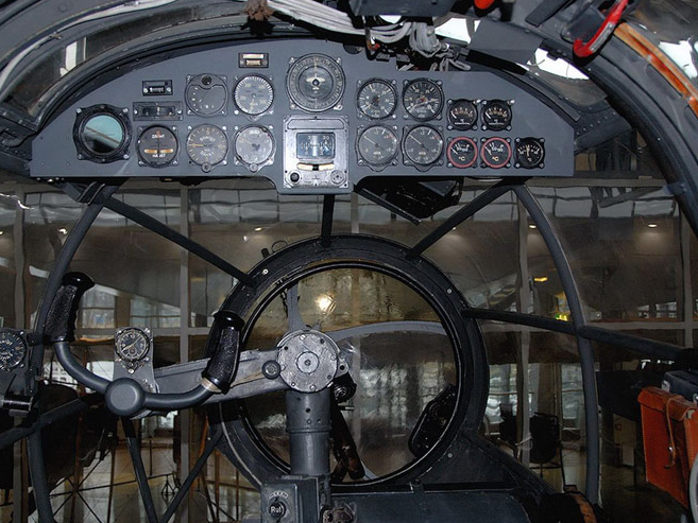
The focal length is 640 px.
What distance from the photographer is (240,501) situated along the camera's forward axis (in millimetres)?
5446

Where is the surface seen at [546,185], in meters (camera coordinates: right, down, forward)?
(1.54, -0.60, 5.05)

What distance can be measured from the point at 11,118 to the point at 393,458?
3618 millimetres

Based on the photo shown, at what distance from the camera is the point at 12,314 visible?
16.3 feet

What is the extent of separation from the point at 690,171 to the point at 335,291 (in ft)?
10.6

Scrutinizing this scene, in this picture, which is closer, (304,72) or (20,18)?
(20,18)

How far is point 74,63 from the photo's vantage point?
2087mm

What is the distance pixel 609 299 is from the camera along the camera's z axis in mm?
3339

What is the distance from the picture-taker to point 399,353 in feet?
15.4

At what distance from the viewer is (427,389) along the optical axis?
474cm

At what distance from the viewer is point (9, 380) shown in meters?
2.57

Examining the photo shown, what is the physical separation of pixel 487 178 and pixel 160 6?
5.34 ft

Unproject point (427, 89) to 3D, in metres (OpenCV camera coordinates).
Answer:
(0.31, -0.69, 2.57)

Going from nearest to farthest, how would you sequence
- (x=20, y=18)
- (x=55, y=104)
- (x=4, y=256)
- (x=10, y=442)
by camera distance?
(x=20, y=18), (x=55, y=104), (x=10, y=442), (x=4, y=256)

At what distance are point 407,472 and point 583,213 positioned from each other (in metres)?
1.99

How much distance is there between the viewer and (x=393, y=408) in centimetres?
476

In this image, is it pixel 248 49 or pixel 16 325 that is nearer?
pixel 248 49

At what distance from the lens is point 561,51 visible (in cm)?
177

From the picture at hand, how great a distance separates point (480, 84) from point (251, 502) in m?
4.19

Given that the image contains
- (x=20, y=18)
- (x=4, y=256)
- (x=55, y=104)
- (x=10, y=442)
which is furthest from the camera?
(x=4, y=256)

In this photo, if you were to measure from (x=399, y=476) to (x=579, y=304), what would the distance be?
157 centimetres

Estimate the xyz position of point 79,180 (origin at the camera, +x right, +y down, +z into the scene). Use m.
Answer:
(-1.14, -0.34, 2.67)

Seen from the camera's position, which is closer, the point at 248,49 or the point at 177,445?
the point at 248,49
